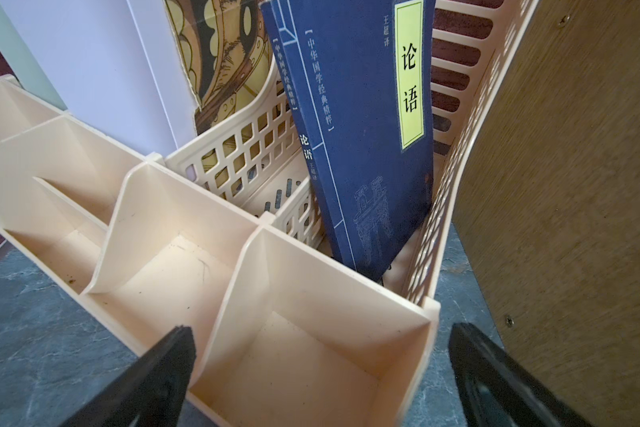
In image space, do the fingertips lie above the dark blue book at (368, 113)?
Nope.
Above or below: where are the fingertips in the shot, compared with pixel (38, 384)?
Above.
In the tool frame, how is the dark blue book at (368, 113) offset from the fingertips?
Right 1.2in, up 1.9in, forward 4.4in.
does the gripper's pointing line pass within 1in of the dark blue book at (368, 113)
Nope.
